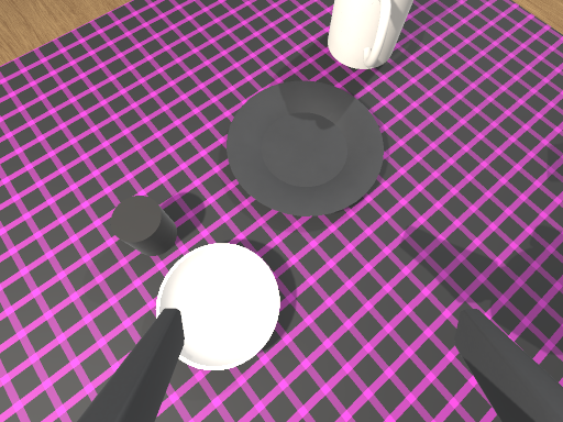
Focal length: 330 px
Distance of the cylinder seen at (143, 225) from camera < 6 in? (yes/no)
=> no
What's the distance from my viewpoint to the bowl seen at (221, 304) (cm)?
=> Depth: 30.2 cm.
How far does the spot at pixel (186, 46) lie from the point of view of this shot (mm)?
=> I'd say 418 mm.
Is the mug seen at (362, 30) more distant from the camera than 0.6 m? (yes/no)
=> no
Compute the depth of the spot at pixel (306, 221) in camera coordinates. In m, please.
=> Its depth is about 0.336 m.
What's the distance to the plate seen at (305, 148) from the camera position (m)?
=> About 0.362 m from the camera.
